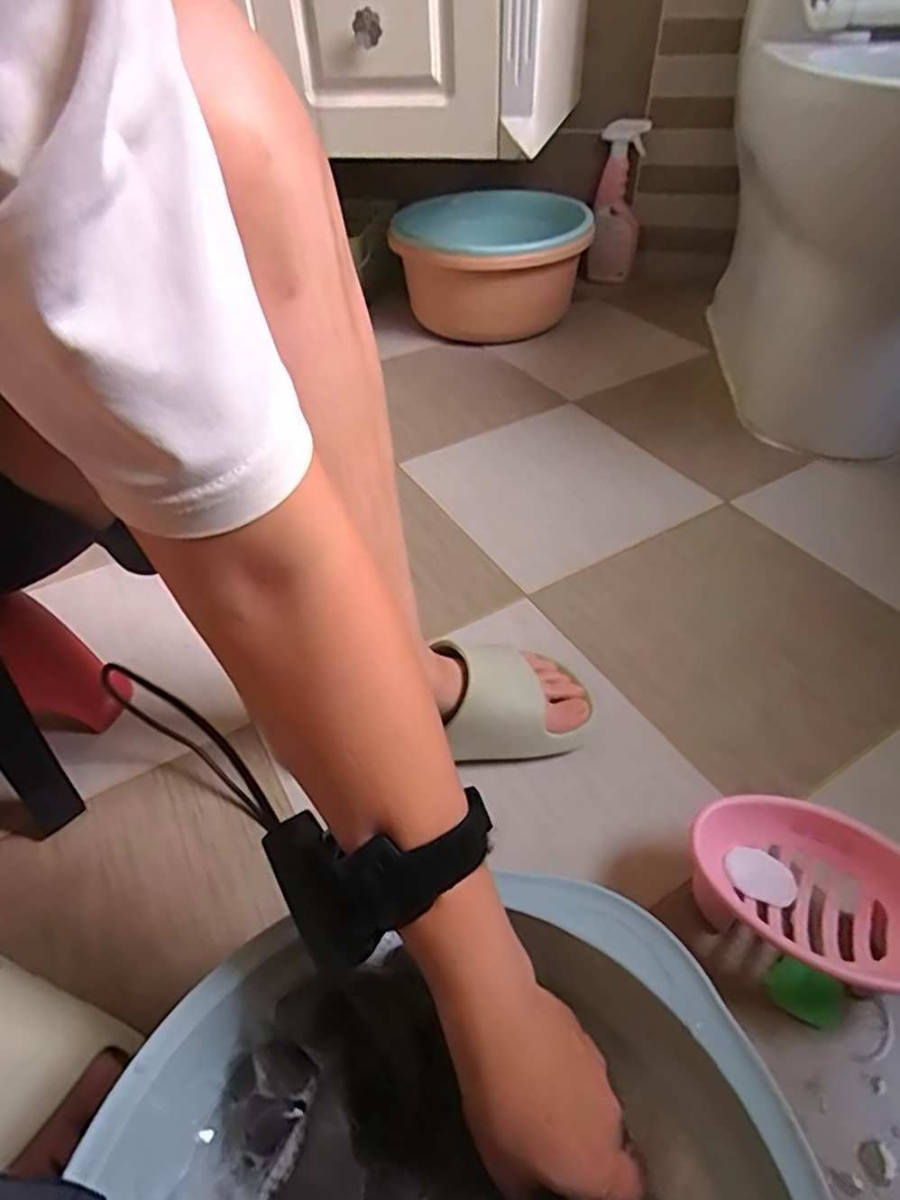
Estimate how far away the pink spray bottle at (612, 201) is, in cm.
116.6
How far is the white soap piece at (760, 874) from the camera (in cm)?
41.7
